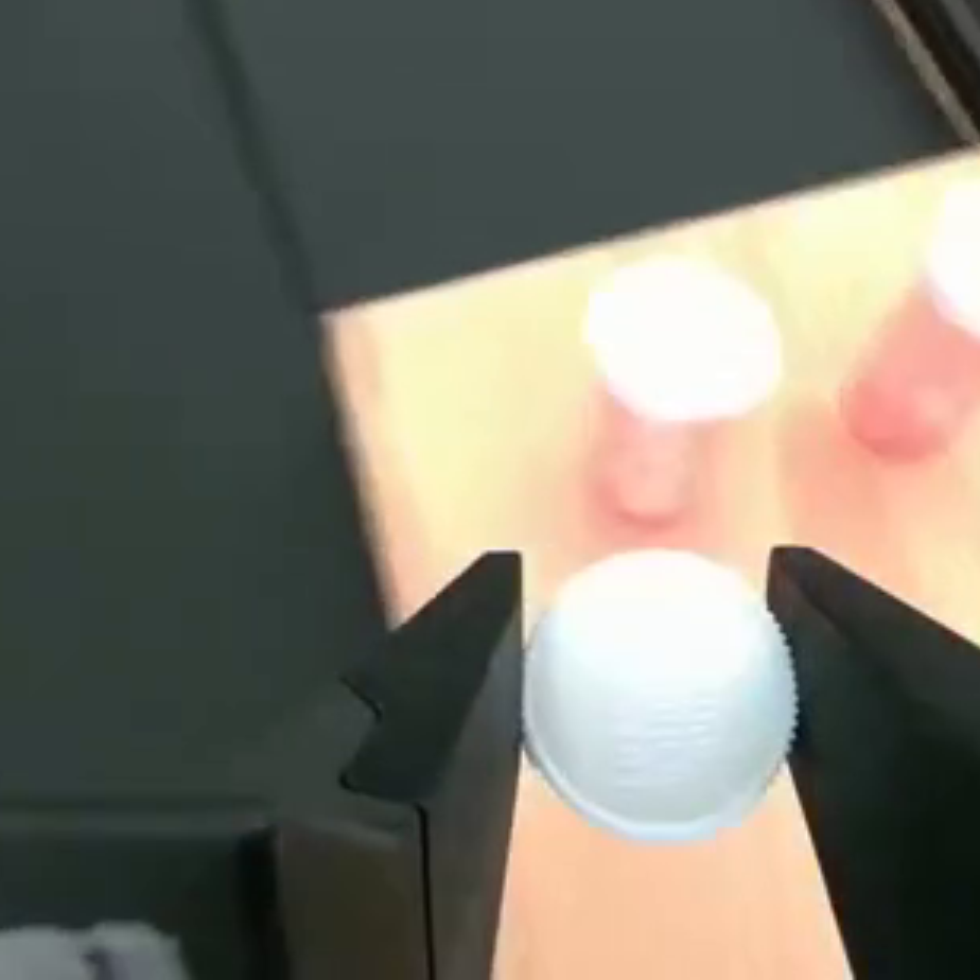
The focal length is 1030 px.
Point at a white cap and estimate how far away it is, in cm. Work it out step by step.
Location: (653, 663)
Edge pixels: (660, 552), (660, 838)
Span in pixels = 838 - 552 = 286 px
Real span ~ 2.6 cm
Distance = focal length * real span / span in pixels = 1030 * 2.6 / 286 = 9.4 cm
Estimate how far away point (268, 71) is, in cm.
32.3
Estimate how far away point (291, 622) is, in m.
0.251
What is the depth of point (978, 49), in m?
0.305
